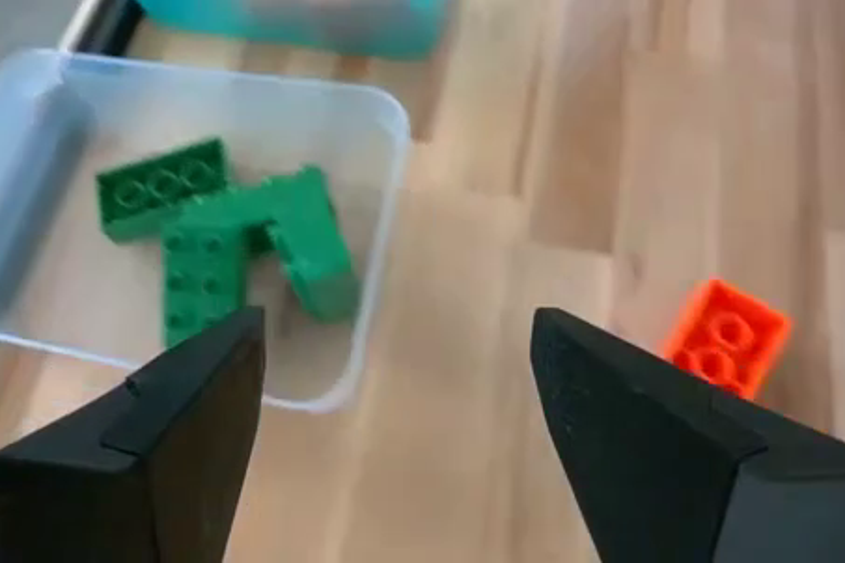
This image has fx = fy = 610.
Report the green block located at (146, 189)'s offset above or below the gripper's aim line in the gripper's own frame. 2.3 centimetres down.
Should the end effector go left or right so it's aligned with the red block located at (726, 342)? Right.
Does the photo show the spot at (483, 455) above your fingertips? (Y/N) N.
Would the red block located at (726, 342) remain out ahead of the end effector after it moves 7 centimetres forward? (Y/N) Y.
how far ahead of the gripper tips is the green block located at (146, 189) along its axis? 17.9 centimetres.
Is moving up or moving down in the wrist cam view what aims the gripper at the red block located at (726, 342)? Down.
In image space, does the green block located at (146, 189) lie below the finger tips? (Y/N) N.
